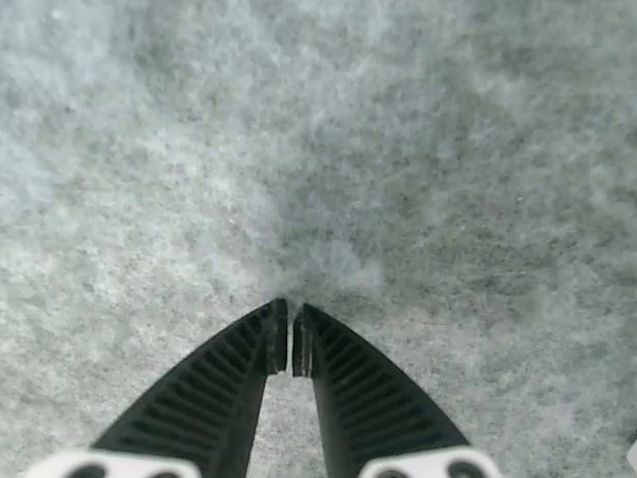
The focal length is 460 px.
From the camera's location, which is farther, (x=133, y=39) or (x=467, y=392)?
(x=467, y=392)

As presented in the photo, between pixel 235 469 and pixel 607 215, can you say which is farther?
pixel 607 215

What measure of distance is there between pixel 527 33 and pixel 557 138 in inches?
0.93

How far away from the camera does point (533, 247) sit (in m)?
0.113

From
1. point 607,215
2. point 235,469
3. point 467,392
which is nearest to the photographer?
point 235,469

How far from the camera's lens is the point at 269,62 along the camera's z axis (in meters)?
0.098

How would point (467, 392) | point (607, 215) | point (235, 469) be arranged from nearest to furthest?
point (235, 469), point (607, 215), point (467, 392)

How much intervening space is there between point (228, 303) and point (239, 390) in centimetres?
3.3

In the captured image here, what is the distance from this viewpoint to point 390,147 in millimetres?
104

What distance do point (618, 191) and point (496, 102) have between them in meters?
0.037

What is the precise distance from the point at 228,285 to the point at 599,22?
0.102 m

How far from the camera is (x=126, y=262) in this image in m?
0.119

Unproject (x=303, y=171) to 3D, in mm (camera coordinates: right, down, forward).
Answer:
(-4, -16, 107)

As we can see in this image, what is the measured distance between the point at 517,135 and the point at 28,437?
165 millimetres

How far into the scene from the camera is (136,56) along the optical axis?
9.9cm

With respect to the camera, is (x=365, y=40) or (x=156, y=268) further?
(x=156, y=268)

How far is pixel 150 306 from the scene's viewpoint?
12.4 cm

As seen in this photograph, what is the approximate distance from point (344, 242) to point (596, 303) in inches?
2.66

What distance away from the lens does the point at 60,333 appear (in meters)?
0.129

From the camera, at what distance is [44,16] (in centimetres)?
9.6

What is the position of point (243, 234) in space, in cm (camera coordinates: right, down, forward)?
(-1.8, -0.1, 11.5)

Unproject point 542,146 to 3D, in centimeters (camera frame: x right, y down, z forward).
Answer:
(5.0, -2.1, 10.3)

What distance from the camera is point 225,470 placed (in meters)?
0.081
